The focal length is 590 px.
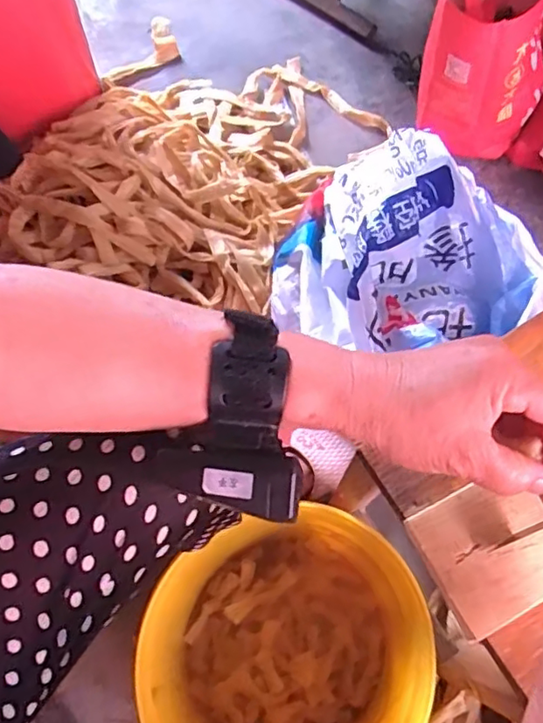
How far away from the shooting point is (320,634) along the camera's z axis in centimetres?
64.3

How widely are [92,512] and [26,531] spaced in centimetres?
3.4

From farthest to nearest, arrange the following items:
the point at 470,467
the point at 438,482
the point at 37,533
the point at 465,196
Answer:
the point at 465,196 > the point at 438,482 > the point at 37,533 > the point at 470,467

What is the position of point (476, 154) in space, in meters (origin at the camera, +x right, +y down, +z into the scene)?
(0.334, -0.334, 0.920)

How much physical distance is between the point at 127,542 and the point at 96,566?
0.020 meters

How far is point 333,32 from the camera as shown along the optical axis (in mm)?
1054

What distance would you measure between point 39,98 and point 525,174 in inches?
32.24

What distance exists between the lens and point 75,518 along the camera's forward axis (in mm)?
323

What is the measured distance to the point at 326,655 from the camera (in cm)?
63.4

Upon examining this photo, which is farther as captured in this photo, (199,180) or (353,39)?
(353,39)

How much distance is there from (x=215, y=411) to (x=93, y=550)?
0.111 m

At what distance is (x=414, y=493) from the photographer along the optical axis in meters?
0.361

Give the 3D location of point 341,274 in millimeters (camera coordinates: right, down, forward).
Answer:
(85, -101, 681)

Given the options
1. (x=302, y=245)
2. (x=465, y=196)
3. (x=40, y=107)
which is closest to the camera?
(x=465, y=196)

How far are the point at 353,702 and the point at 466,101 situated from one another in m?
0.786

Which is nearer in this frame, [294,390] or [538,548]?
[294,390]

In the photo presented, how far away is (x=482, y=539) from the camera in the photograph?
0.336 meters

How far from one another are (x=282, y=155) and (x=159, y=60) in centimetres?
30.0

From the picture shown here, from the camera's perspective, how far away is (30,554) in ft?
1.055

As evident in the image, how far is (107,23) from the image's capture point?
1067 millimetres

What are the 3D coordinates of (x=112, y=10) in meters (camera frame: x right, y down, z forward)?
(-0.280, -0.631, 1.081)

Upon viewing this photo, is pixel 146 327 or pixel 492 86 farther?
pixel 492 86

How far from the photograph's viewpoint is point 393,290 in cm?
64.9
